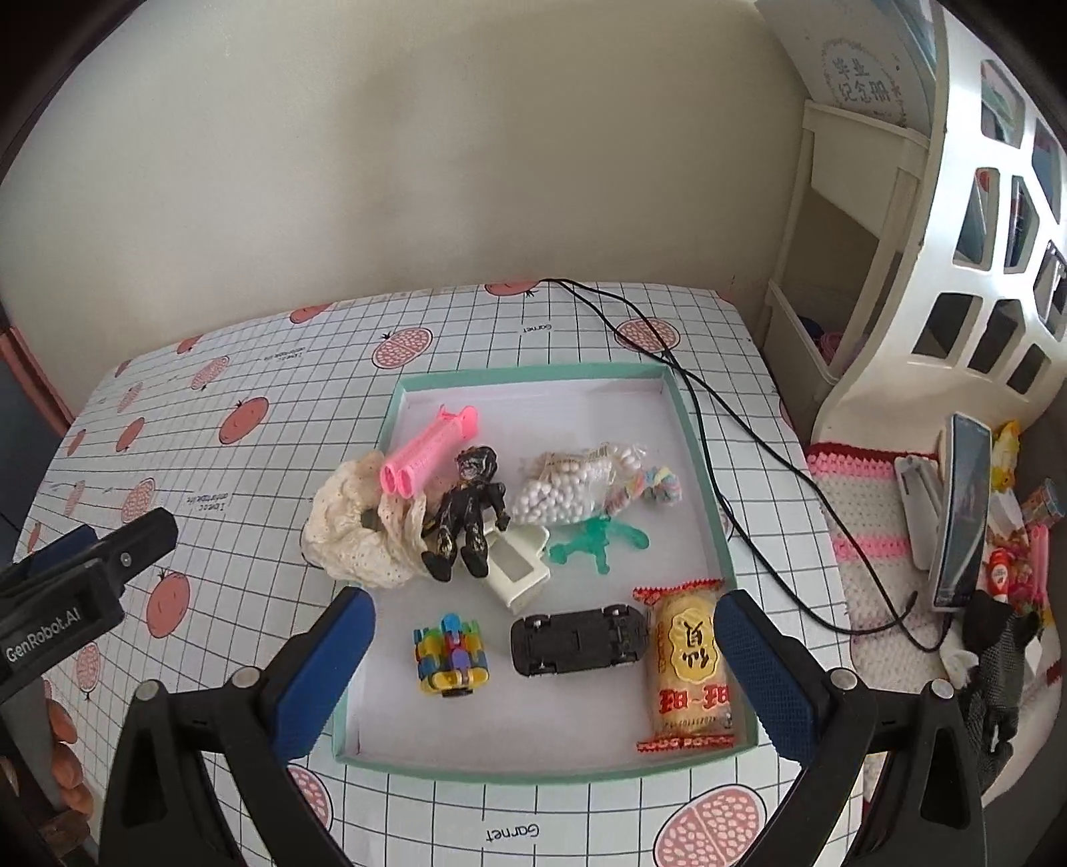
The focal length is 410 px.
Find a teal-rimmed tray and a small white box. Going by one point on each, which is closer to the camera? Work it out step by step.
Teal-rimmed tray: at (534, 767), depth ≈ 18.6 cm
Small white box: at (517, 567), depth ≈ 23.2 cm
Depths: 18.6 < 23.2
Closer: teal-rimmed tray
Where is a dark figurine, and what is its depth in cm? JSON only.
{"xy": [467, 514], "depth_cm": 23.3}
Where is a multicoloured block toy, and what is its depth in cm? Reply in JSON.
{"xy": [452, 657], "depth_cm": 19.2}
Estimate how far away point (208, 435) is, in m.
0.359
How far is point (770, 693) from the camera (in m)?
0.070
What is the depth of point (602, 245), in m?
0.480
